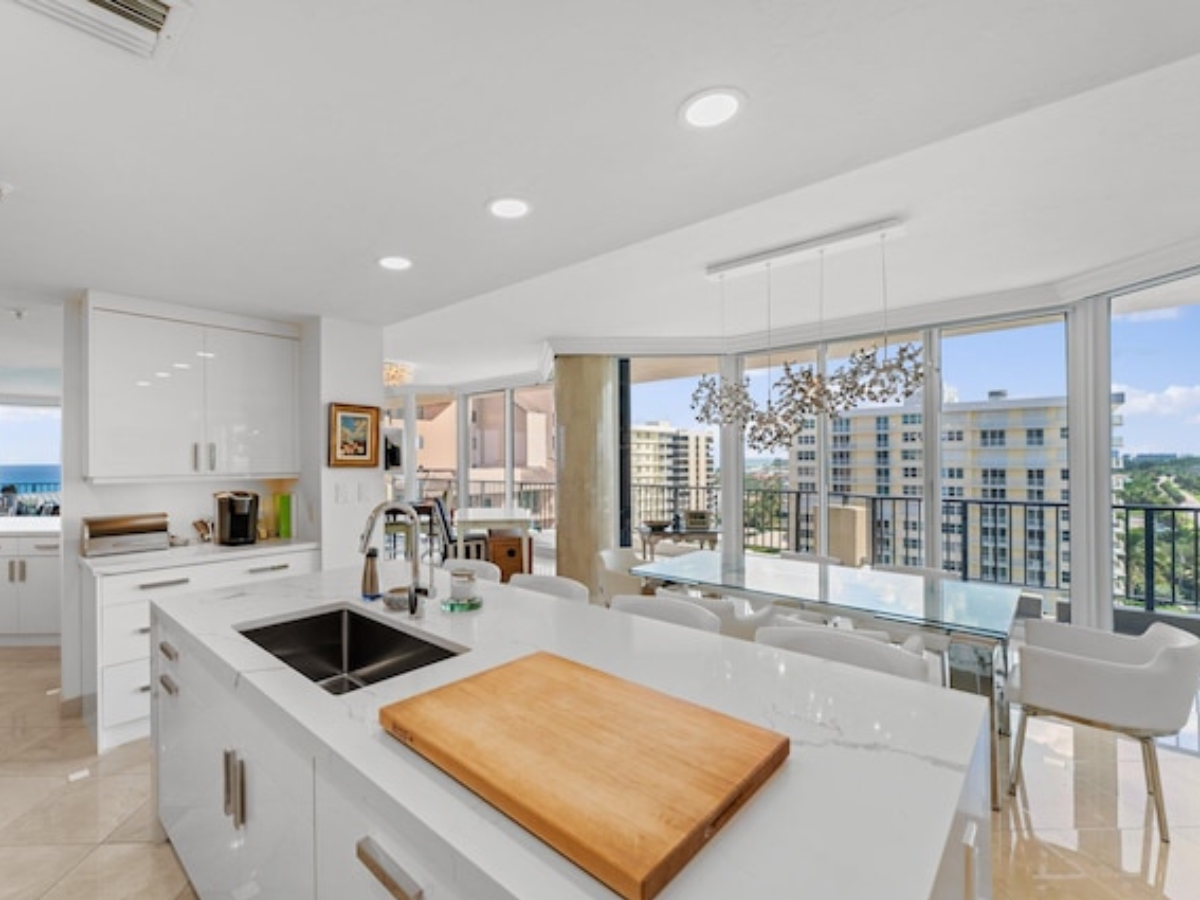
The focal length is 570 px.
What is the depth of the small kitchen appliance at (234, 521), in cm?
325.0
